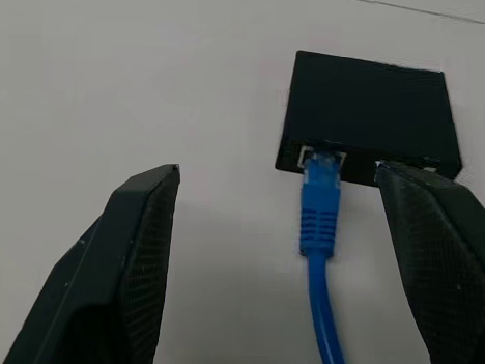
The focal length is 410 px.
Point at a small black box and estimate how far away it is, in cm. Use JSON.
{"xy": [367, 111], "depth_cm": 14.0}
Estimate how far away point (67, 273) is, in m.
0.063
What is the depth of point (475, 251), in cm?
6.3
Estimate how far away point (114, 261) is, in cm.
6.3
